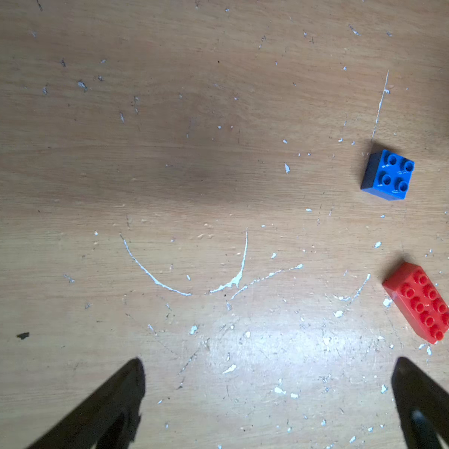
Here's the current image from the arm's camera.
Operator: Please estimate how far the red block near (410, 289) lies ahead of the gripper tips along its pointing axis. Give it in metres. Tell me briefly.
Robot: Approximately 0.112 m.
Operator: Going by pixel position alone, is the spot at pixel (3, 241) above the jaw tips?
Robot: Yes.
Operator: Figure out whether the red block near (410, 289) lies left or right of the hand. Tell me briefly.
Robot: Should be right.
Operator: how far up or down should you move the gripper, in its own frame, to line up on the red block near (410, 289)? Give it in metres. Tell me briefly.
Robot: Move 0.060 m down.
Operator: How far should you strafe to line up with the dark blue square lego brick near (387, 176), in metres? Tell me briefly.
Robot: I'd say 0.109 m to the right.
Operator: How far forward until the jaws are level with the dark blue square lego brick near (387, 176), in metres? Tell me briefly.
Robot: 0.145 m in the pointing direction.
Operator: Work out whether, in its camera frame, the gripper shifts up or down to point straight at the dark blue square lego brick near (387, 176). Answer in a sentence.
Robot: Head up to aim at the dark blue square lego brick near (387, 176).
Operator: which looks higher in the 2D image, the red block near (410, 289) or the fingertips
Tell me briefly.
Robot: In the 2D image, the red block near (410, 289) appears higher than the fingertips.
